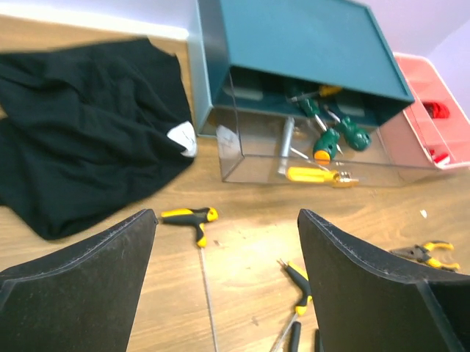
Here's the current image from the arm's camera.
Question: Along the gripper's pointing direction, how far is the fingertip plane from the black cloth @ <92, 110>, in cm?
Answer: 19.4

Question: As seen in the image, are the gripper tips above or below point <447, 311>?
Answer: above

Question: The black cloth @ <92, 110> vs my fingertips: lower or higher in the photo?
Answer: higher

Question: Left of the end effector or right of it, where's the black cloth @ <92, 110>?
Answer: left

